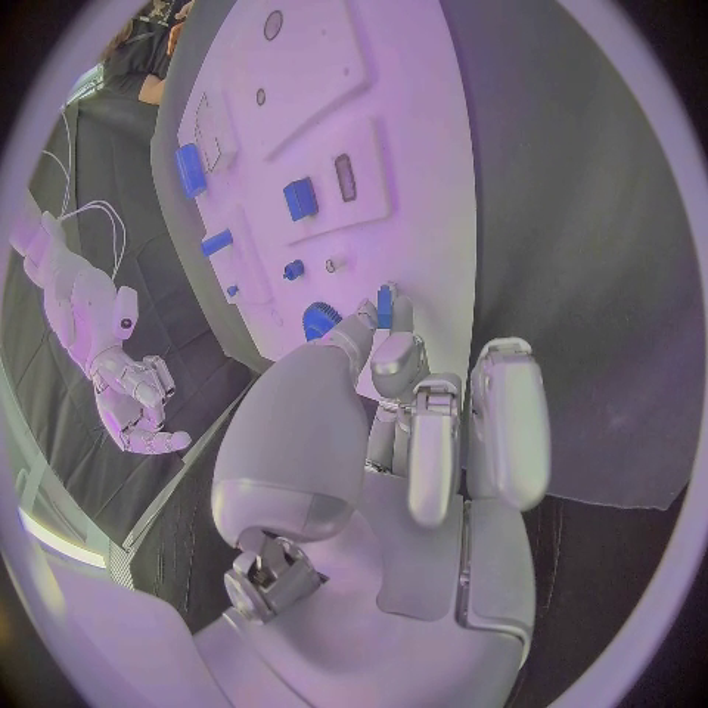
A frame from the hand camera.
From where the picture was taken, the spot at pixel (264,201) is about 159 mm away.
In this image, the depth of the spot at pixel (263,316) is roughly 285 mm.
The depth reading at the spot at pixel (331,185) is 116 mm.
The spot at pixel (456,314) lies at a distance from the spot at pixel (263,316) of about 264 mm.
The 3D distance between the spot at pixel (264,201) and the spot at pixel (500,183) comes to 191 mm.
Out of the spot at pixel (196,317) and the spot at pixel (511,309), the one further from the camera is the spot at pixel (196,317).
